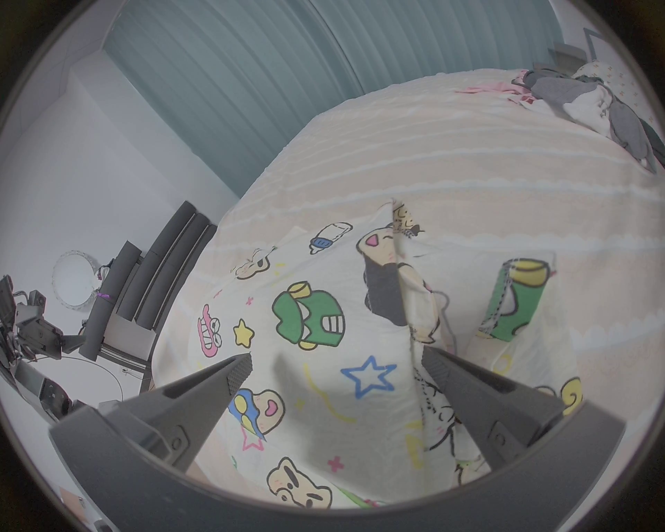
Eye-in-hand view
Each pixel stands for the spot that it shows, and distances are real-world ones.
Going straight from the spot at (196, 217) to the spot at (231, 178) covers 572 mm.
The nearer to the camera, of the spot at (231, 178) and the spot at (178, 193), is the spot at (178, 193).
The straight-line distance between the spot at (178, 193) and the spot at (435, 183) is 2062 mm.
